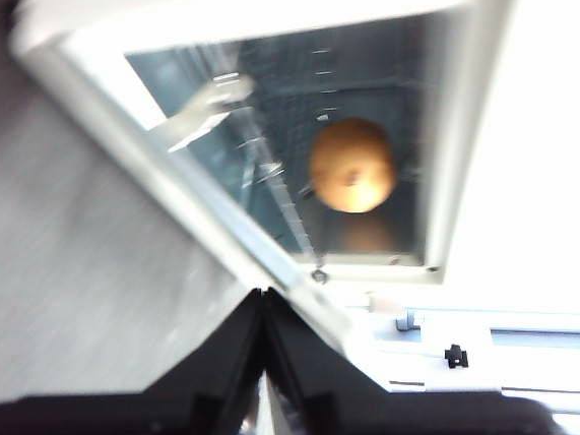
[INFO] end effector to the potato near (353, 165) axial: 18.8 cm.
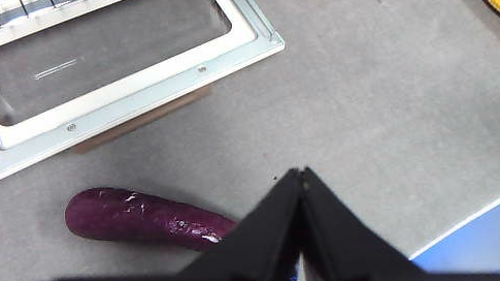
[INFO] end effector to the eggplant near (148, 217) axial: 22.1 cm.
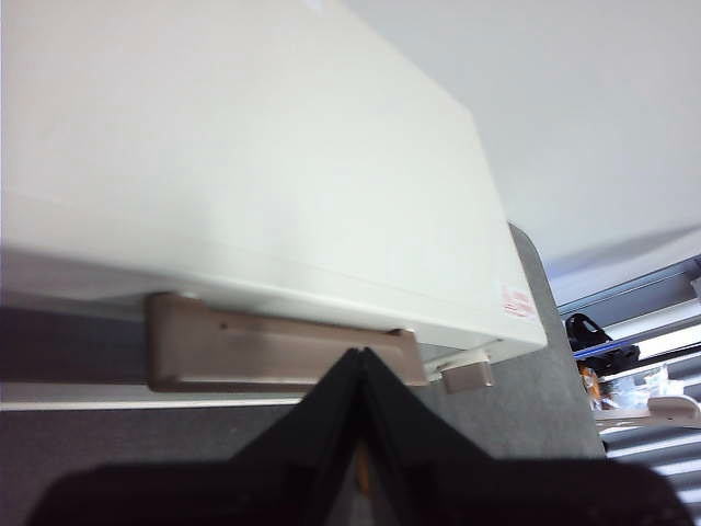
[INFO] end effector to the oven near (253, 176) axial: 8.2 cm.
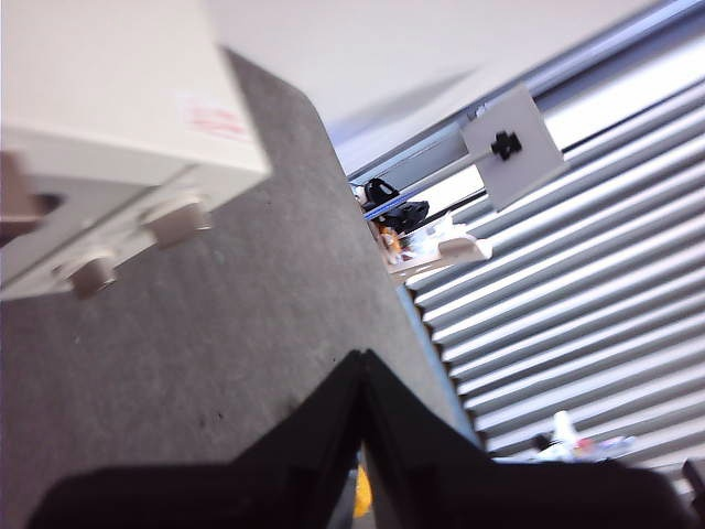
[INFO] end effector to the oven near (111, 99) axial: 9.5 cm.
